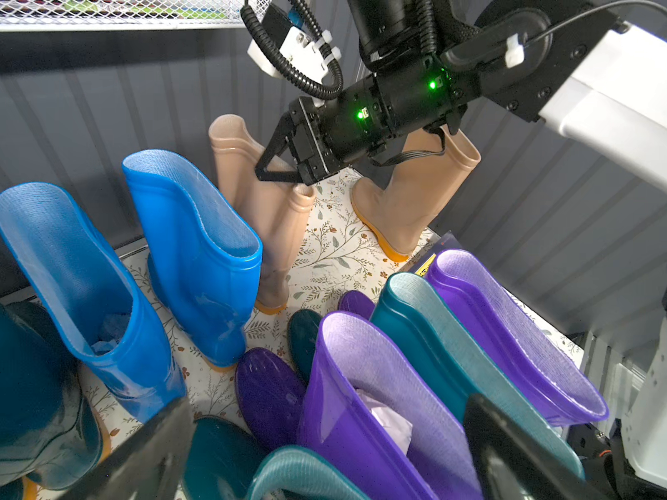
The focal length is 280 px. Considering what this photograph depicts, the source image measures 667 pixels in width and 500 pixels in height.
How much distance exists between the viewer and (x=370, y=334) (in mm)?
214

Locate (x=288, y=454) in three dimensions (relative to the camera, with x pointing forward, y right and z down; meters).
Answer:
(0.148, -0.024, 0.101)

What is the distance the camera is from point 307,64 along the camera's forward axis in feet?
0.816

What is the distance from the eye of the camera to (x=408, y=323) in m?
0.225

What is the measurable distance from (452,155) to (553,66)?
266 mm

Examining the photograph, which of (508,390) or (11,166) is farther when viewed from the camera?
(11,166)

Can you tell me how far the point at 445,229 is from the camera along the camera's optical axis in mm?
764

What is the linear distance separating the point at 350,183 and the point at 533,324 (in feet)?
1.910

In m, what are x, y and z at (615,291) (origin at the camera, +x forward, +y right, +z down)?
(0.563, 0.550, 0.077)

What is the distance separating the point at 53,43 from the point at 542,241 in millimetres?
848

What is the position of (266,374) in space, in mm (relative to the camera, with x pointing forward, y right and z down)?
(380, -92, 159)

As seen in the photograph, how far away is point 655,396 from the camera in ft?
0.996

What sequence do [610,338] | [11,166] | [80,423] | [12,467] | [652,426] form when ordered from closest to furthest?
[12,467], [80,423], [652,426], [11,166], [610,338]

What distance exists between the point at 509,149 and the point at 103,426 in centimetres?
79.2

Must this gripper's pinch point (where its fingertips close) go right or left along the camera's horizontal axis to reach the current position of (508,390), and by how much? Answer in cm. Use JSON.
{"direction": "right", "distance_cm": 12.6}

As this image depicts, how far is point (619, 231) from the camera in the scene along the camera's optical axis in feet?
1.698

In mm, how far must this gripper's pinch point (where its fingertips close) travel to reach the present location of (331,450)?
153

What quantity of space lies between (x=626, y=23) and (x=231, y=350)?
1.432 feet

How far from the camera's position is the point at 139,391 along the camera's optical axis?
23.1 centimetres

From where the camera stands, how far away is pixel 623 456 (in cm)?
36.0

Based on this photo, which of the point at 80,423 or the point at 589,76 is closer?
the point at 589,76

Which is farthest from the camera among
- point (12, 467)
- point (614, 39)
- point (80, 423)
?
point (80, 423)

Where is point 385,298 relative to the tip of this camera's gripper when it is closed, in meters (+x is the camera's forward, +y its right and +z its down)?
(0.130, 0.044, -0.014)

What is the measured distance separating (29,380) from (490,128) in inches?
29.49

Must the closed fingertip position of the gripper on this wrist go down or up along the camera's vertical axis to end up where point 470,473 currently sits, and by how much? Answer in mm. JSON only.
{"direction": "down", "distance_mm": 89}

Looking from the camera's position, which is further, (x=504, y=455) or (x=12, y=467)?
(x=12, y=467)

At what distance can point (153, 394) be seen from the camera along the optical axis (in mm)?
266
